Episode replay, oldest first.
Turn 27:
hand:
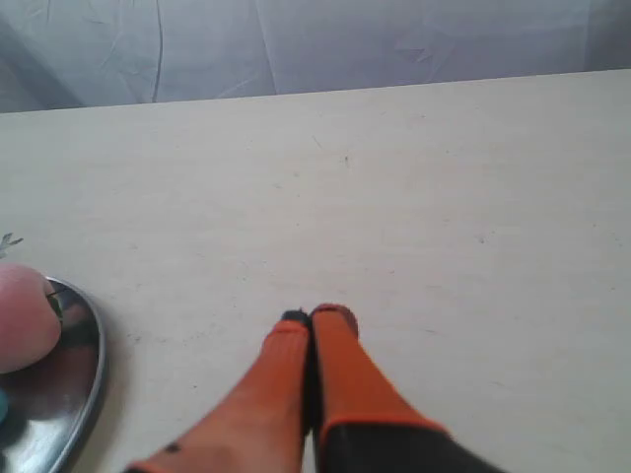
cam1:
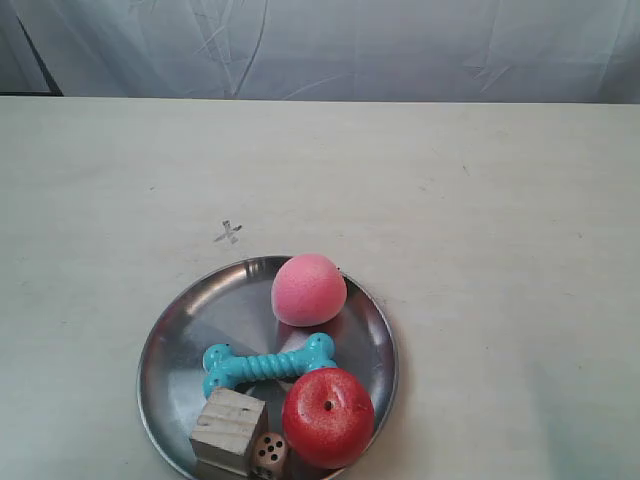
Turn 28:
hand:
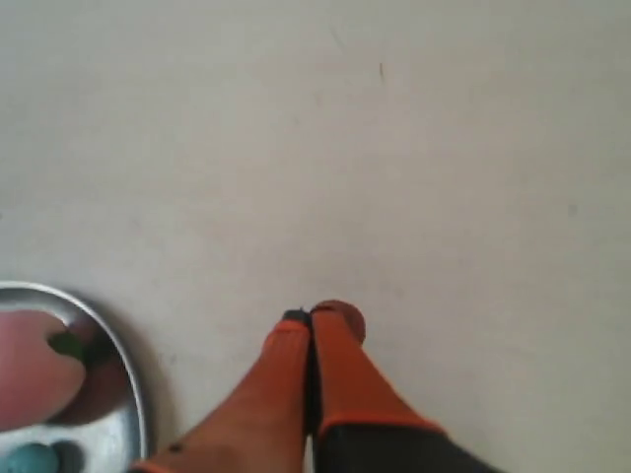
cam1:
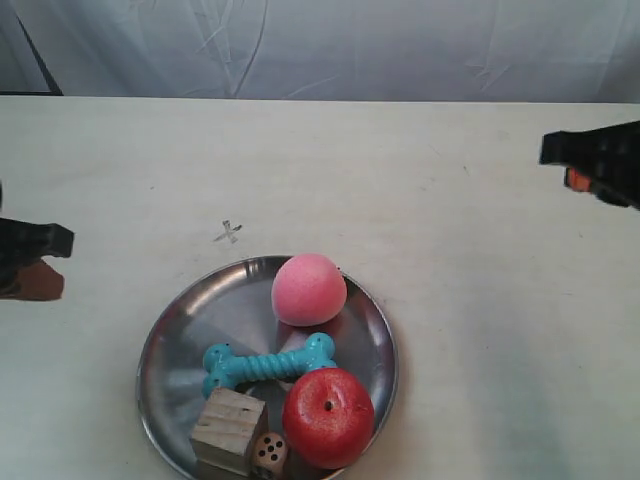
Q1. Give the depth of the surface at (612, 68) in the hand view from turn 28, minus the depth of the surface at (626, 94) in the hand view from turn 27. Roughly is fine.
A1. -20 centimetres

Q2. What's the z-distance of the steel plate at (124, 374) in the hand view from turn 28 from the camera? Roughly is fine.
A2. 35 centimetres

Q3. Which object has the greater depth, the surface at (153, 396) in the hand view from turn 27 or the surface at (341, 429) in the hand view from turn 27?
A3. the surface at (153, 396) in the hand view from turn 27

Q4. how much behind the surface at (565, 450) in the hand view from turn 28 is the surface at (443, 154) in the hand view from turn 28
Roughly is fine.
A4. 10 centimetres

